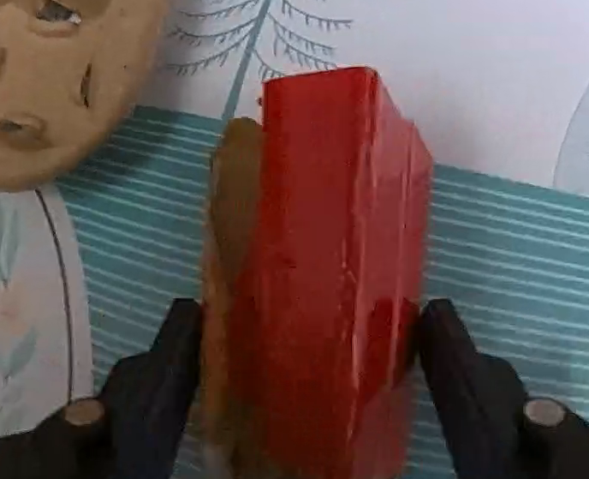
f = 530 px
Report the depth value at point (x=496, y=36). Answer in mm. The camera is 158 millimetres from point (x=496, y=36).
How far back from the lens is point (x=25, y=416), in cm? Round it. Maybe 14 centimetres.
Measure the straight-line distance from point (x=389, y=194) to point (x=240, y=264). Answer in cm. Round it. Estimated: 3 centimetres.
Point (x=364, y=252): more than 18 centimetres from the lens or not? No
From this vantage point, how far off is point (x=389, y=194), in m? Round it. 0.10 metres from the camera.
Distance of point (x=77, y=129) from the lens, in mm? It's roughly 123 millimetres from the lens.
